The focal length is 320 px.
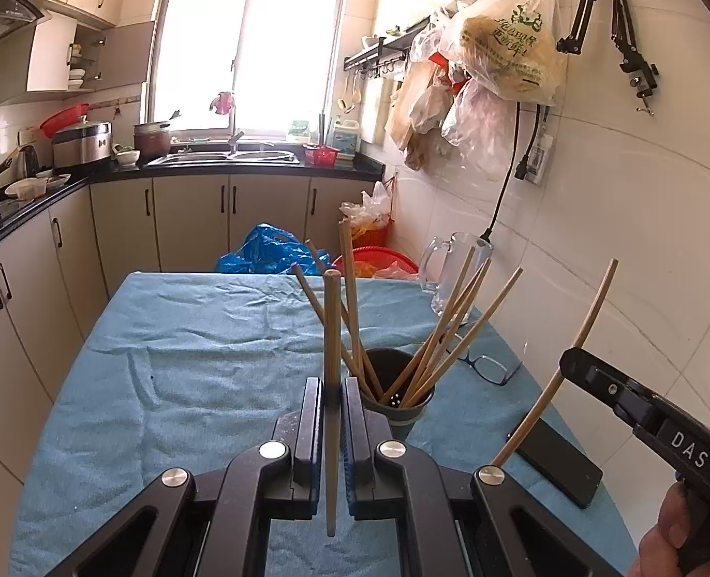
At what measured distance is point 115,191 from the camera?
111.5 centimetres

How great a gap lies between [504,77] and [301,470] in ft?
2.28

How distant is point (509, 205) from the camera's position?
27.24 inches

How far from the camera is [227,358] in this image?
15.35 inches

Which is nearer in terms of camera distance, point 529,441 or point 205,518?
point 205,518

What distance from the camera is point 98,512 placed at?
0.16 metres

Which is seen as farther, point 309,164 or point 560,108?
point 309,164

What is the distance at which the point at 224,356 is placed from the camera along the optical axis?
1.283 feet

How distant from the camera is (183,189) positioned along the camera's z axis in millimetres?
1231

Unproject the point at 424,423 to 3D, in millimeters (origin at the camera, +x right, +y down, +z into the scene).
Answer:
(87, 163, 360)

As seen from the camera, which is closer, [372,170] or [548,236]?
[548,236]

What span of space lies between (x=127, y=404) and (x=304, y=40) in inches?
81.49

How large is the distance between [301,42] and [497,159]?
1606 mm

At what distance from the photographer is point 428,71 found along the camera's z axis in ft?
2.79

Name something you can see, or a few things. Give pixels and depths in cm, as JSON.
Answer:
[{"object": "dark holder cup", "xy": [395, 397], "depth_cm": 30.0}, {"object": "blue-clothed bench", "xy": [190, 352], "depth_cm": 38.1}]

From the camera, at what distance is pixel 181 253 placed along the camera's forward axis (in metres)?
1.37

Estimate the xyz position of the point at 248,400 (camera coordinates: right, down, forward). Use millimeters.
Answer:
(-123, 130, 340)

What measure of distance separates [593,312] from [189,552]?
21.1 centimetres
